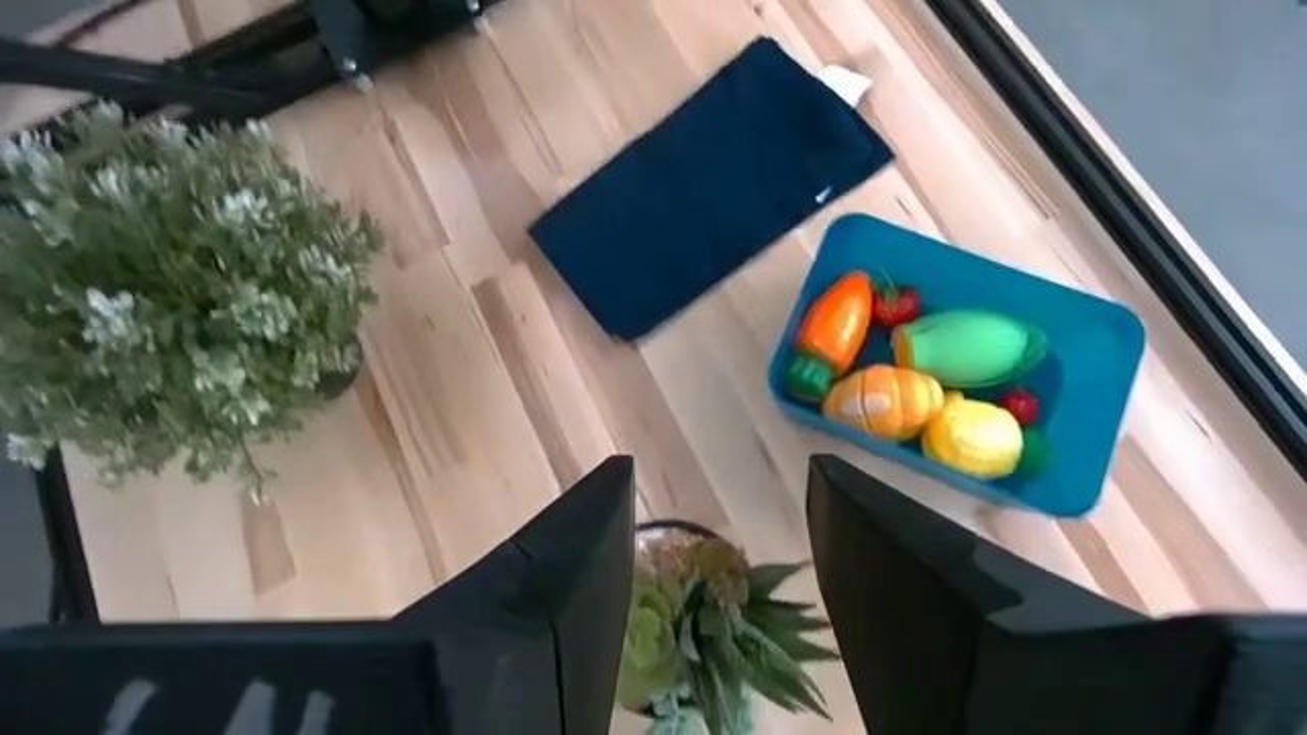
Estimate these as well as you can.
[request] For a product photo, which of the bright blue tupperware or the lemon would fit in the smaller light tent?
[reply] The lemon
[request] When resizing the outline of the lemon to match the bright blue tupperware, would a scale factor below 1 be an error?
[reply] Yes
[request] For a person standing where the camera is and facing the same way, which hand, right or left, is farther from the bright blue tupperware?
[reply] Left
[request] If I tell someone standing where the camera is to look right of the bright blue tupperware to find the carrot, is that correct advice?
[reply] No
